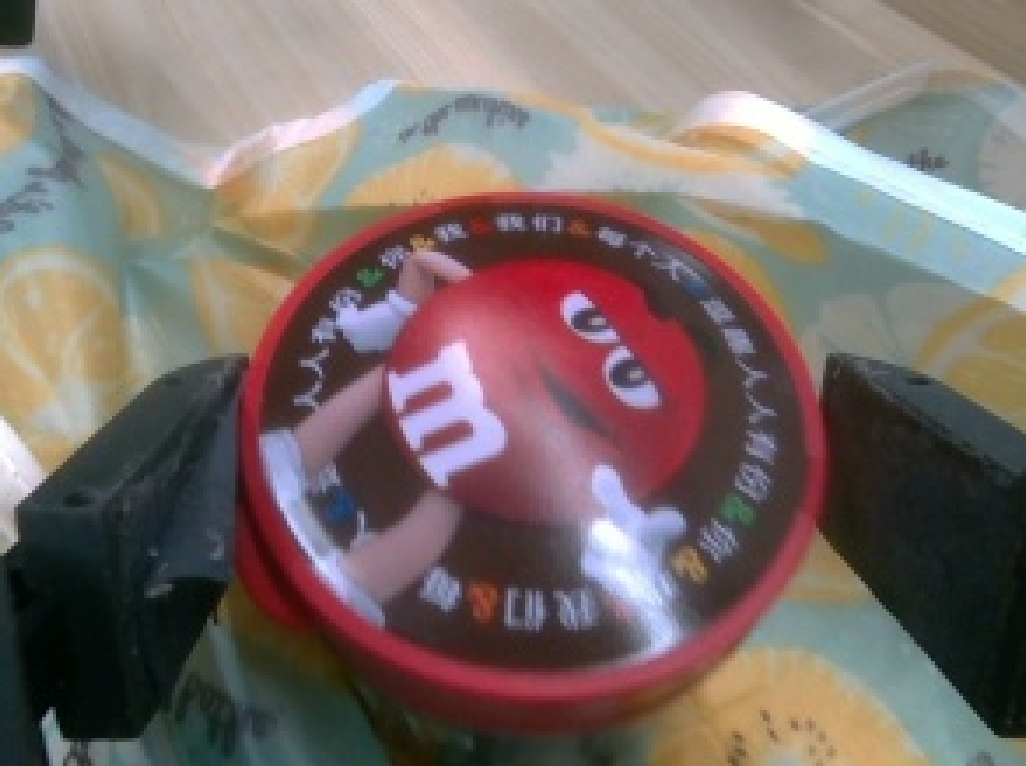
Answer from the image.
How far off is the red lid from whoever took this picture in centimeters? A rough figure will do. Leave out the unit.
7
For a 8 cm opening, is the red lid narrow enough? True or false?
True.
